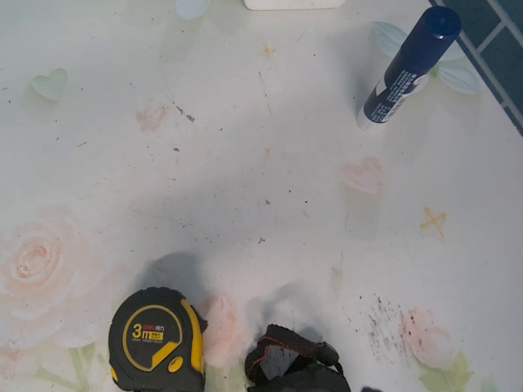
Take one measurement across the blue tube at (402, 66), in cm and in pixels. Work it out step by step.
Actual size ≈ 2.4 cm
Opposite edges: (393, 59), (421, 79)
Size in the image = sqrt((421 - 393)^2 + (79 - 59)^2) = 34 px
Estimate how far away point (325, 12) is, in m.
0.32
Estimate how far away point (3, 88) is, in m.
0.29
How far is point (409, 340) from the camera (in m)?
0.23
